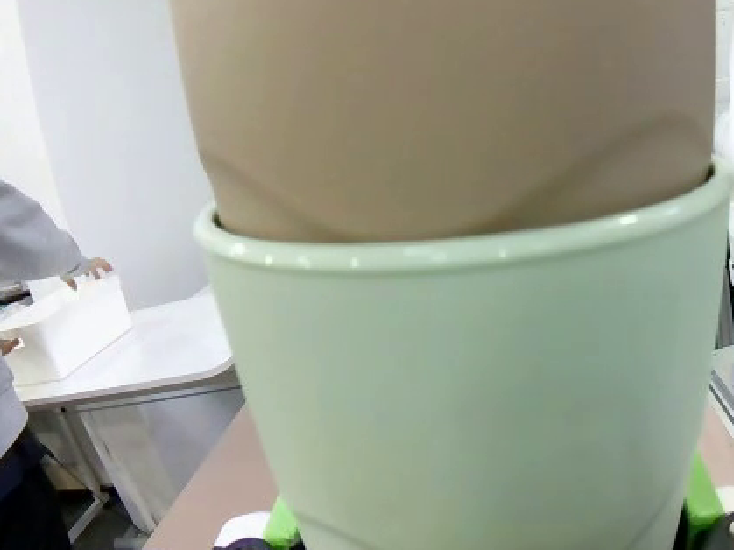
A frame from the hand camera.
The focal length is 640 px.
The surface at (545, 198) — depth? -> 2.4 in
Along the viewing direction, how far away is the tan cup at (431, 18)? -> 2.2 in
Next: the white table at (169, 347) or the surface at (342, 119), which is closer to the camera? -> The surface at (342, 119)
Quick one: depth of the mint cup at (486, 438)? -> 2.7 in
